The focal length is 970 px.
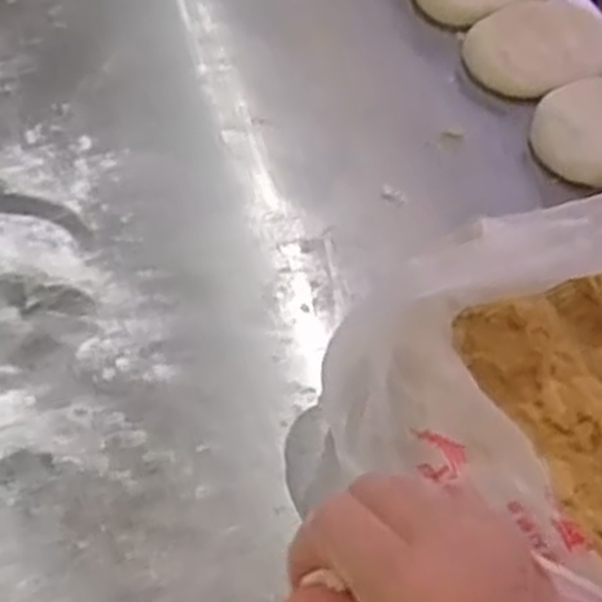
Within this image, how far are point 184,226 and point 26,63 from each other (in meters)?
0.142

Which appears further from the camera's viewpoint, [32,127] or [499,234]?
[32,127]

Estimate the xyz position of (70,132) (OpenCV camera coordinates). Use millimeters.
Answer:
(-137, -100, 591)

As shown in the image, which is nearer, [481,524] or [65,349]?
[481,524]

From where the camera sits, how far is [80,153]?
0.583 m

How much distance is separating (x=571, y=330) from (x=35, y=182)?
1.028ft

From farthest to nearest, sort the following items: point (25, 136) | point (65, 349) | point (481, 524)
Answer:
point (25, 136) > point (65, 349) > point (481, 524)

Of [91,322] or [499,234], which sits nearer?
[499,234]

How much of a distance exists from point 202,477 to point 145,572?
0.170ft

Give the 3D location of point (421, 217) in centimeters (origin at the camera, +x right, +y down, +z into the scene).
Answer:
(6.9, -4.8, 55.4)

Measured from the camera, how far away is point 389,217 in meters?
0.563

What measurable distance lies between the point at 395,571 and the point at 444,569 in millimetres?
17

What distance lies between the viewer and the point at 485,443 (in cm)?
44.1

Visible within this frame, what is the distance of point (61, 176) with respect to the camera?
57.1cm

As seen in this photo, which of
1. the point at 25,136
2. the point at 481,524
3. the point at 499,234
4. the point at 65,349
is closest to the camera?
the point at 481,524

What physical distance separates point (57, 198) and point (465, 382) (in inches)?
10.31

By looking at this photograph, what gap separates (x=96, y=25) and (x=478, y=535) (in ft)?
1.558

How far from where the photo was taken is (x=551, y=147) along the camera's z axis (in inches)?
23.88

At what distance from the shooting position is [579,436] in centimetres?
47.0

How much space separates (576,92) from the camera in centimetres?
60.8

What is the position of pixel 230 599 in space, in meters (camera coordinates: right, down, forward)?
(-0.032, 0.135, 0.437)

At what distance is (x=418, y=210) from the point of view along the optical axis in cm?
56.0

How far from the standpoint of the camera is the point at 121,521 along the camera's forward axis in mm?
462
